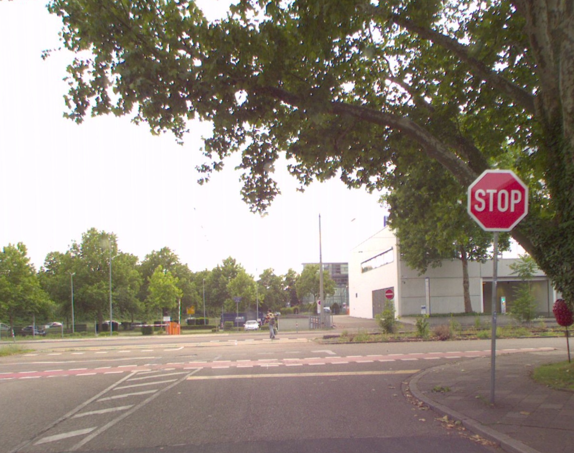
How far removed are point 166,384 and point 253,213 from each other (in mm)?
5660

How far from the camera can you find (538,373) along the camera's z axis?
832cm

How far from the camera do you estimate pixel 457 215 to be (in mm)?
12297

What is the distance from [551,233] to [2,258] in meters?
72.3

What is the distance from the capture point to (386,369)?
446 inches

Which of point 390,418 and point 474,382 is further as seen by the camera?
point 474,382

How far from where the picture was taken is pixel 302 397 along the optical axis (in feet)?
25.6

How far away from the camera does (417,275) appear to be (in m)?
37.2

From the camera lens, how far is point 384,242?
5005 cm

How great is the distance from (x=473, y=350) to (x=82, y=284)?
75.5 m

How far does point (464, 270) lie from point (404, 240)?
232 inches

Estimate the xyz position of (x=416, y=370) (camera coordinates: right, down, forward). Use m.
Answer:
(3.35, 3.60, 11.15)

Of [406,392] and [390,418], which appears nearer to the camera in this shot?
[390,418]

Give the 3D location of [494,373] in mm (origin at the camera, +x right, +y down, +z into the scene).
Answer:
(4490, 3082, 9297)

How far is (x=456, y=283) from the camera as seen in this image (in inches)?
1783

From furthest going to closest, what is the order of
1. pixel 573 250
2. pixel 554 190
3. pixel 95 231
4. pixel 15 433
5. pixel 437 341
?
pixel 95 231 → pixel 437 341 → pixel 554 190 → pixel 573 250 → pixel 15 433

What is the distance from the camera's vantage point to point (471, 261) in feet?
150

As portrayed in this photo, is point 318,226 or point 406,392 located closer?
point 406,392

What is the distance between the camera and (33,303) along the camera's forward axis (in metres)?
66.4

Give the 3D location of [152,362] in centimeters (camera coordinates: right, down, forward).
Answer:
(-436, 438, 1466)

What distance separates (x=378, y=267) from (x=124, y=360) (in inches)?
1546

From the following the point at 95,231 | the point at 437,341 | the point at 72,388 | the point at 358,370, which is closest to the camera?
the point at 72,388

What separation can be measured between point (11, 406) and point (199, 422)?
4150mm
